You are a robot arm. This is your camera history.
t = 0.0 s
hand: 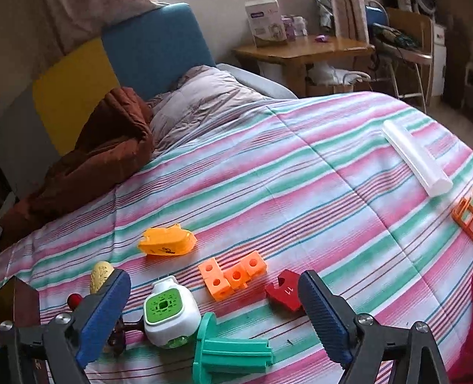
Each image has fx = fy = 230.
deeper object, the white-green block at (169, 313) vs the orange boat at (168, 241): the orange boat
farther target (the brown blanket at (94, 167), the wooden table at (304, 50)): the wooden table
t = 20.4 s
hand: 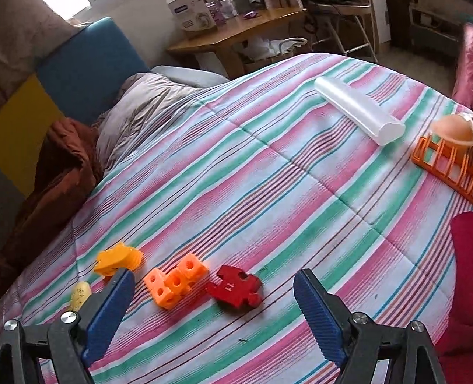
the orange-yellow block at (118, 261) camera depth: 226mm
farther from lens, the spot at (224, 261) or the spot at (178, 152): the spot at (178, 152)
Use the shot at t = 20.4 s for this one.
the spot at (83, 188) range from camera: 327mm
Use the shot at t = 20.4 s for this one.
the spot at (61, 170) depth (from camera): 380mm
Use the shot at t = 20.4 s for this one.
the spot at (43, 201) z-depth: 311mm
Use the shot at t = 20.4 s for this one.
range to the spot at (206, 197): 271mm
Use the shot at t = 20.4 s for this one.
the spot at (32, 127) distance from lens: 584mm
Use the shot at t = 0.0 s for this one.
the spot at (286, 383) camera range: 135mm
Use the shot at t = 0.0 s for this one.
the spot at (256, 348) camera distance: 140mm
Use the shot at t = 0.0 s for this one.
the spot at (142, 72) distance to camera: 735mm
